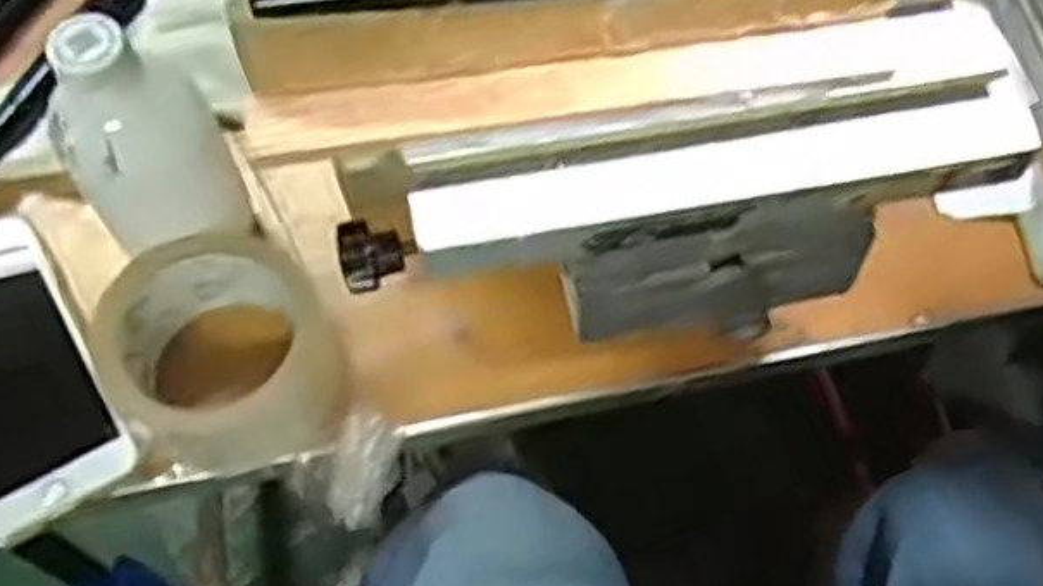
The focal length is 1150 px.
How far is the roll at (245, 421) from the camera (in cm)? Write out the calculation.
Endpoints: (94, 353), (344, 353)
Real size ≈ 11.1 cm
Apparent size = 344 - 94 = 250 px
Depth = focal length × real size / apparent size = 1150 × 11.1 / 250 = 51.1 cm
